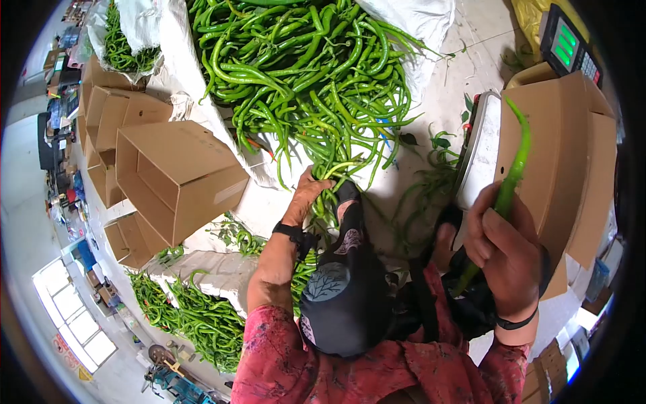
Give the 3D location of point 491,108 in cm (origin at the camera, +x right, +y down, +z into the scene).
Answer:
(46.0, -21.3, 36.0)

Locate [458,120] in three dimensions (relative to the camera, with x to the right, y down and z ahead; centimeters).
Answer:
(41.2, -20.4, 47.0)

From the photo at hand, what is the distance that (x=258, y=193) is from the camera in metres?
0.684

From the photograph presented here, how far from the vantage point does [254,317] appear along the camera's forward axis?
27.3cm

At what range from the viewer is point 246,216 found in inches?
28.33

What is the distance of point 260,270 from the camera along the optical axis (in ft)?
1.165

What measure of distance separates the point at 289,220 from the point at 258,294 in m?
0.176

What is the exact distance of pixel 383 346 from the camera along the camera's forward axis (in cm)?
21.7

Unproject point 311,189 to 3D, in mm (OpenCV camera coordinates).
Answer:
(-9, -2, 489)

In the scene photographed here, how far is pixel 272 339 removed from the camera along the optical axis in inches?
8.99

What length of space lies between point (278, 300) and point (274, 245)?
112 millimetres

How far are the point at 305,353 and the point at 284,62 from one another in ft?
1.900

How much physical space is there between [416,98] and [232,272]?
2.555 feet

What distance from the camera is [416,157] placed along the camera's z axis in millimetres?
534

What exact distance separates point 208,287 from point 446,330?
67.4 centimetres

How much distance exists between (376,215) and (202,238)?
29.23 inches

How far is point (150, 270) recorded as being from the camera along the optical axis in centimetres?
72.1

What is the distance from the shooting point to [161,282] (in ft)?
2.180
